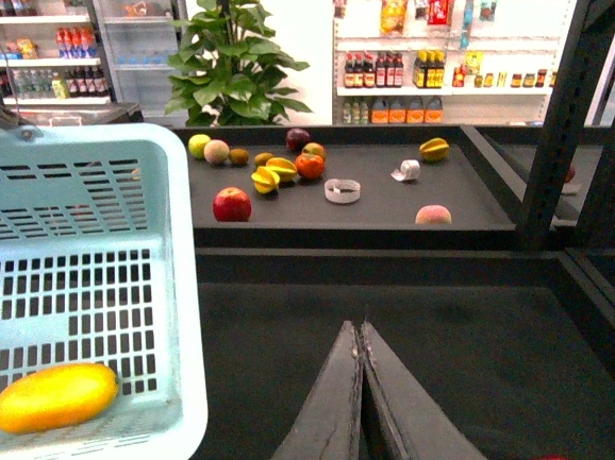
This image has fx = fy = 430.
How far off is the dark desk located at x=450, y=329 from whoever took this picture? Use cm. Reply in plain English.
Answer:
The depth is 71 centimeters.
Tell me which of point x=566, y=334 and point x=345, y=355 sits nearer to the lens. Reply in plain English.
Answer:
Going with point x=345, y=355.
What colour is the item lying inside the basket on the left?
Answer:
Yellow-orange
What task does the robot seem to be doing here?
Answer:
It seems to be picking items from the tables and putting them in a basket.
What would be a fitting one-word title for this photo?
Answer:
Supermarket
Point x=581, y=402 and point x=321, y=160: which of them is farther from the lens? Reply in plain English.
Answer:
I think point x=321, y=160.
